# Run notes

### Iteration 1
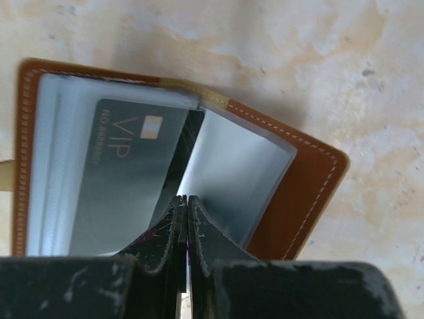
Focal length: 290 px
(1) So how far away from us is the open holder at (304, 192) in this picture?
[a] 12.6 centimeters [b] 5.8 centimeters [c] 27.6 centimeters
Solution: [a] 12.6 centimeters

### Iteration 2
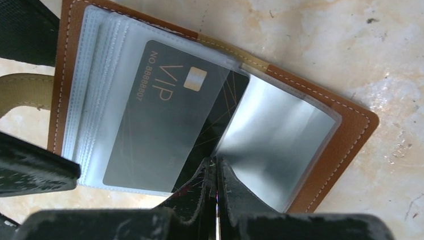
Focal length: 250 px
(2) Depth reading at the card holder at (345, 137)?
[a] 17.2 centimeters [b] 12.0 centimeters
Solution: [b] 12.0 centimeters
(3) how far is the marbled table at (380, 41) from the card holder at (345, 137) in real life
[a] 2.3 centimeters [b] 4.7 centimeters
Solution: [b] 4.7 centimeters
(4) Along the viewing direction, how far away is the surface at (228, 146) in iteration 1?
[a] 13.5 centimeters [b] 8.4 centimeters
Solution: [a] 13.5 centimeters
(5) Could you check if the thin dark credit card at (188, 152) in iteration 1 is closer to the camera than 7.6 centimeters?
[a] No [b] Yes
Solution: [a] No

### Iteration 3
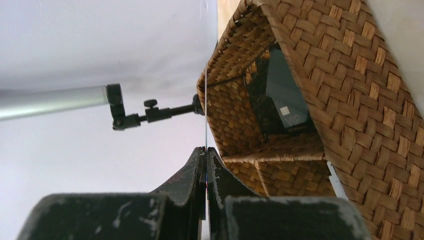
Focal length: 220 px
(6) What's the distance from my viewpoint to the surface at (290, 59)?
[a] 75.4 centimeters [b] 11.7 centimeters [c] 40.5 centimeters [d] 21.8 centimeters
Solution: [b] 11.7 centimeters
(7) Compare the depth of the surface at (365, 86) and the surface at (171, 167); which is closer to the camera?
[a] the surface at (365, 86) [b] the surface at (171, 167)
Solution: [a] the surface at (365, 86)

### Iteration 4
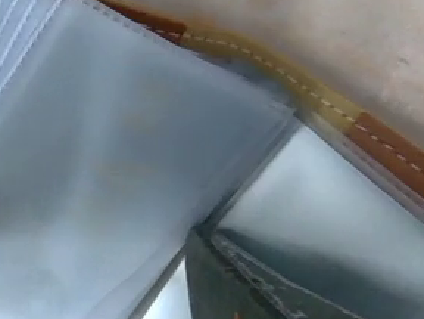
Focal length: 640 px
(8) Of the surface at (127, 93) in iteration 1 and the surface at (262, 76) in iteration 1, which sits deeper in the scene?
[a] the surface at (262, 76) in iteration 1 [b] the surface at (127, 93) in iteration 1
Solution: [a] the surface at (262, 76) in iteration 1
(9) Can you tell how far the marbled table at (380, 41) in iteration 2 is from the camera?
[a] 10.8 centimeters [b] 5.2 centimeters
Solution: [a] 10.8 centimeters
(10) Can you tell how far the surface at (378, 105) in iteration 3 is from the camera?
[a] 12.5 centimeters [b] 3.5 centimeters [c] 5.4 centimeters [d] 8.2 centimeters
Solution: [a] 12.5 centimeters
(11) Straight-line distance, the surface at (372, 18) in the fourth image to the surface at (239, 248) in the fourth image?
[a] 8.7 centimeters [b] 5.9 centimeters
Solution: [b] 5.9 centimeters
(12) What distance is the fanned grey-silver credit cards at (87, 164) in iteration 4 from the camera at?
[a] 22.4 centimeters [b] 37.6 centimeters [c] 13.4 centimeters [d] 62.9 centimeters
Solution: [c] 13.4 centimeters
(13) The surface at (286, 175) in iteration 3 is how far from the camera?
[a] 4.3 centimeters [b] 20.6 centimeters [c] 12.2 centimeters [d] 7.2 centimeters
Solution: [b] 20.6 centimeters
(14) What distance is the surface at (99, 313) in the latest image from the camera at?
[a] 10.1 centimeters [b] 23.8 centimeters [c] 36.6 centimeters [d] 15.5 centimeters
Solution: [d] 15.5 centimeters
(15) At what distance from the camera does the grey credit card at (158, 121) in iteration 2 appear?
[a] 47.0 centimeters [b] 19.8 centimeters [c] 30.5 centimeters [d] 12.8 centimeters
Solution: [d] 12.8 centimeters
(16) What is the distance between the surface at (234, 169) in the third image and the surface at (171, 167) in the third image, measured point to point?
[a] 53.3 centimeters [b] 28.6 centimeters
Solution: [b] 28.6 centimeters
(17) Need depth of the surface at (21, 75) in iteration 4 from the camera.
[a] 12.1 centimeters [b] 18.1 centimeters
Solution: [a] 12.1 centimeters
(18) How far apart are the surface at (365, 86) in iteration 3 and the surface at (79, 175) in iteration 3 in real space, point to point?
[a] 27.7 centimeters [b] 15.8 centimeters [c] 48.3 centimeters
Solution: [c] 48.3 centimeters
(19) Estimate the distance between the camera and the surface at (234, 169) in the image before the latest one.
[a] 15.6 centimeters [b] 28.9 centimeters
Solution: [b] 28.9 centimeters
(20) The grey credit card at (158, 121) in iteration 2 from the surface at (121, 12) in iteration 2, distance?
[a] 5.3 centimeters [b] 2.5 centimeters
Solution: [a] 5.3 centimeters
